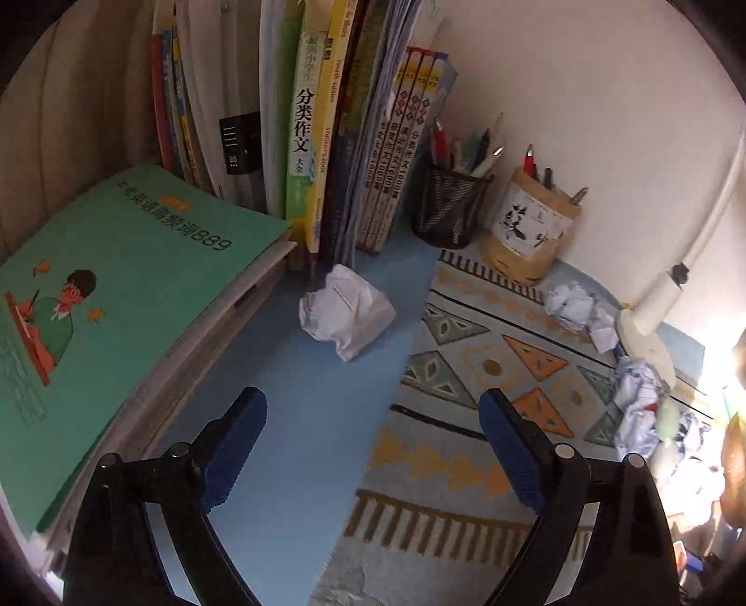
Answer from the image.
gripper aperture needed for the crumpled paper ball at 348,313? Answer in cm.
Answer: About 5.0 centimeters.
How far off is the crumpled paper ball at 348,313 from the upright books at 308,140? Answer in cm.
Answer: About 12.1 centimeters.
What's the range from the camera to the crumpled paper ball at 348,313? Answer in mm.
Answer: About 173 millimeters.
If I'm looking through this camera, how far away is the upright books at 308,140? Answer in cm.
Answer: About 16.8 centimeters.
